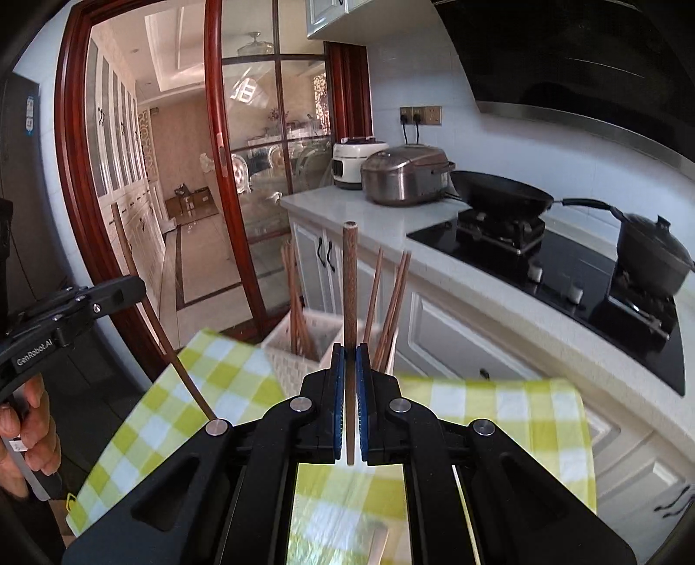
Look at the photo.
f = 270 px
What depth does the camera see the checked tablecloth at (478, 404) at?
approx. 36 centimetres
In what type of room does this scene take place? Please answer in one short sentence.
The scene takes place in a kitchen.
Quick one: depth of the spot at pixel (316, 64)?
approx. 110 centimetres
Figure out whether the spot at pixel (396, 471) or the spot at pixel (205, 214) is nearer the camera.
the spot at pixel (396, 471)
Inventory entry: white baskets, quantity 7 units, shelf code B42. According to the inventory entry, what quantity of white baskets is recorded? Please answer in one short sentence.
The recorded quantity is 7 units.
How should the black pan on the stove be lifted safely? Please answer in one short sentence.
It should be lifted by its handle and kept level.
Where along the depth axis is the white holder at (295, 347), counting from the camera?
approx. 35 centimetres
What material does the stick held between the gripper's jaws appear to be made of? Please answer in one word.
Wood
